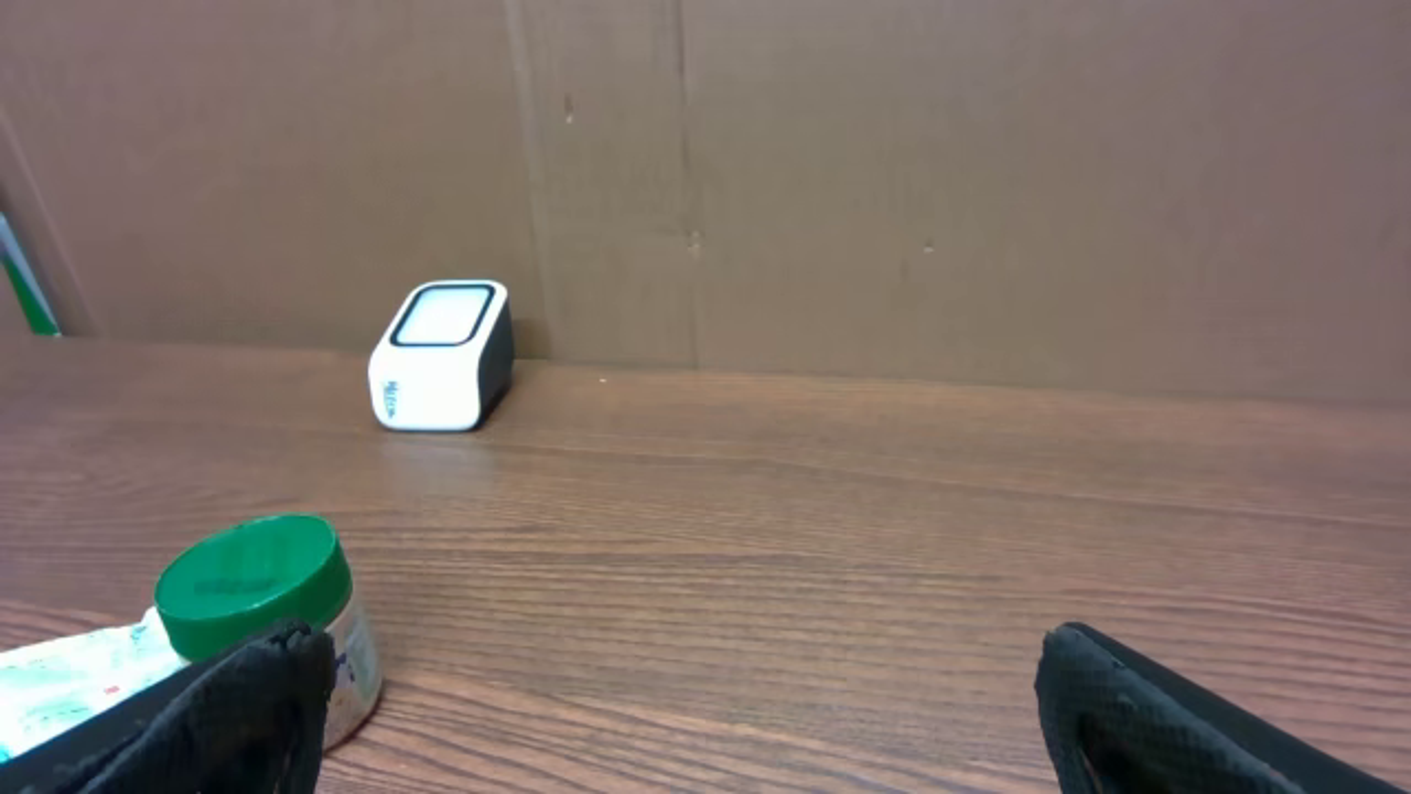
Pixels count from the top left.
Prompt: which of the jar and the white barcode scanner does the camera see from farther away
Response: the white barcode scanner

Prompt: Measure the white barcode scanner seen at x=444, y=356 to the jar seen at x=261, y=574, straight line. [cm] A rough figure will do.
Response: 29 cm

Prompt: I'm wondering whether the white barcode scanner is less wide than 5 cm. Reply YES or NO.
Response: NO

